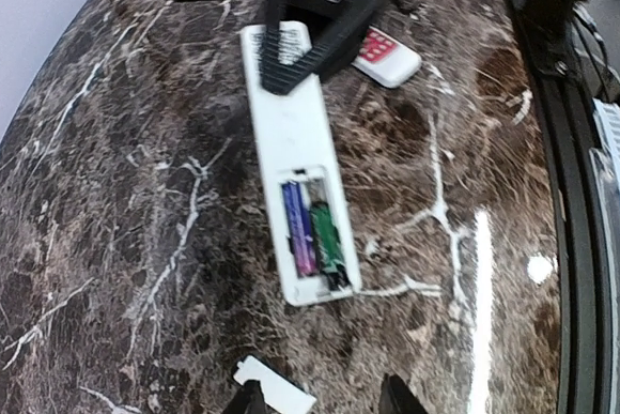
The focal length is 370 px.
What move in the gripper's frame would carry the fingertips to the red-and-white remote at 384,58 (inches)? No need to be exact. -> Shift 3 inches to the right, 3 inches up and 13 inches forward.
